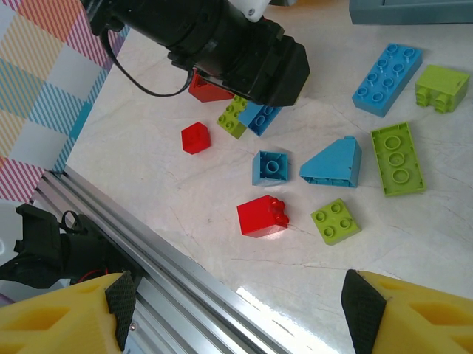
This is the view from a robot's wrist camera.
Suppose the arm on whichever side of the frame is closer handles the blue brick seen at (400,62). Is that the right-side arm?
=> yes
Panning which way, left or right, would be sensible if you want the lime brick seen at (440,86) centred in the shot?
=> right
